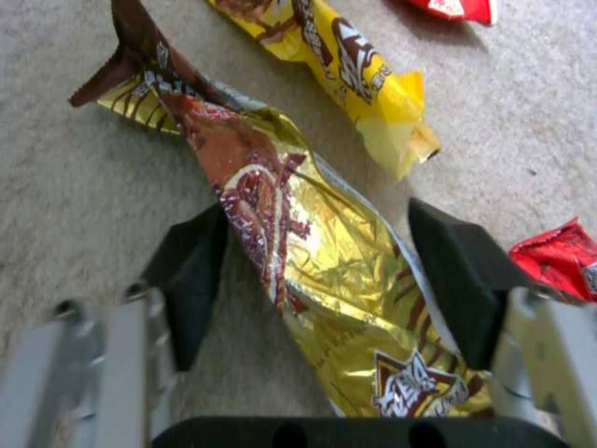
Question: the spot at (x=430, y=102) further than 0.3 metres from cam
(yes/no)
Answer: no

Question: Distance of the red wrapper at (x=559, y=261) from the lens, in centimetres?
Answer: 14.9 centimetres

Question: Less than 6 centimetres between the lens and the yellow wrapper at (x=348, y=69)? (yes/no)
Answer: no

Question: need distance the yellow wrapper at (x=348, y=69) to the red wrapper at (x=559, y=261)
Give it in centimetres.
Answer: 12.7 centimetres

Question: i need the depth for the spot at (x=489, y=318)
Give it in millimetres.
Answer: 78 millimetres

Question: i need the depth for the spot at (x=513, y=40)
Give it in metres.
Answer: 0.269 metres

